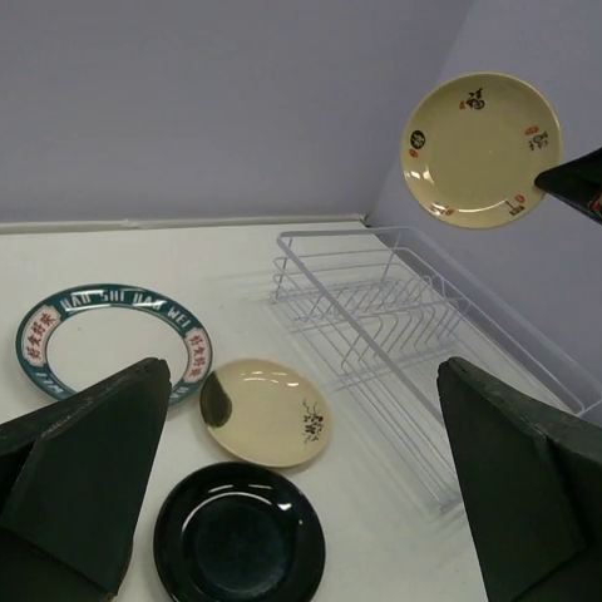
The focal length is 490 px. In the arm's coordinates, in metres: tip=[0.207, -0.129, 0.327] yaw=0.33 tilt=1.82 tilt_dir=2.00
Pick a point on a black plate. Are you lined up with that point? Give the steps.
Black plate: at (238, 536)
Where the gripper would land if it went straight down: below the image
Gap right in the image ~ 0.047 m
Gap up in the image ~ 0.122 m
Image right, in the arm's axes = (cos(yaw), sin(yaw)) = (cos(0.33), sin(0.33)) = (0.946, 0.324)
Image up, in the arm's axes = (-sin(yaw), cos(yaw)) = (-0.324, 0.946)
Move = gap right * image right + gap up * image up = 0.047 * (0.946, 0.324) + 0.122 * (-0.324, 0.946) = (0.005, 0.131) m
Target = tip + move = (0.207, -0.129) + (0.005, 0.131) = (0.212, 0.002) m
Distance to move = sqrt(0.005**2 + 0.131**2) = 0.131 m
Lined up (within 0.02 m)? 0.131 >= 0.02, so no
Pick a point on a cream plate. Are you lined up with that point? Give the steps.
Cream plate: at (264, 413)
Where the gripper would land if it went straight down: below the image
Gap right in the image ~ 0.056 m
Gap up in the image ~ 0.269 m
Image right, in the arm's axes = (cos(yaw), sin(yaw)) = (cos(0.33), sin(0.33)) = (0.946, 0.324)
Image up, in the arm's axes = (-sin(yaw), cos(yaw)) = (-0.324, 0.946)
Move = gap right * image right + gap up * image up = 0.056 * (0.946, 0.324) + 0.269 * (-0.324, 0.946) = (-0.034, 0.273) m
Target = tip + move = (0.207, -0.129) + (-0.034, 0.273) = (0.173, 0.144) m
Distance to move = sqrt((-0.034)**2 + 0.273**2) = 0.275 m
Lined up (within 0.02 m)? 0.275 >= 0.02, so no
